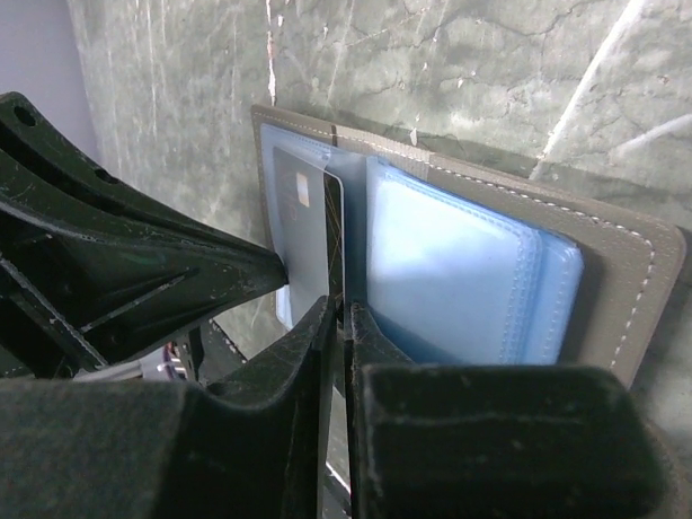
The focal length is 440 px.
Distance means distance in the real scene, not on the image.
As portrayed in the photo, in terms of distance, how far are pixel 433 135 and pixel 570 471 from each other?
100 millimetres

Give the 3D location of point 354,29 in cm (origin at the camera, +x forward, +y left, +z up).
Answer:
(13.3, -0.3, 6.9)

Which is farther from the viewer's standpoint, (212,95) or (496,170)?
(212,95)

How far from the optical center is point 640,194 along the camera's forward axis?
80 mm

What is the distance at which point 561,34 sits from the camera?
85 millimetres

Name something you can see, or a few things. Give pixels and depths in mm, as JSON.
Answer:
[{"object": "black card", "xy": [335, 234], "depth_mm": 142}]

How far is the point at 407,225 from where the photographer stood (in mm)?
115

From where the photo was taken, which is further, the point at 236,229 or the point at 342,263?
the point at 236,229

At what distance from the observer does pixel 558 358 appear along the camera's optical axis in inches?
3.57

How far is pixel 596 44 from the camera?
3.14 inches

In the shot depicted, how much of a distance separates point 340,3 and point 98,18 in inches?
15.11

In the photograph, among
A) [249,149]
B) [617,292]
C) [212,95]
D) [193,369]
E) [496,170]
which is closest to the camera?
[617,292]

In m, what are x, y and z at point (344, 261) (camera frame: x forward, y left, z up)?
(0.143, 0.000, -0.001)

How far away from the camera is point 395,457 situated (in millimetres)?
30

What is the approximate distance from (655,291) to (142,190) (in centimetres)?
43.7

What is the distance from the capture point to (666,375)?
0.274 ft

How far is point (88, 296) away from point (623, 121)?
17.8 centimetres

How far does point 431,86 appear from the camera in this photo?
0.114m
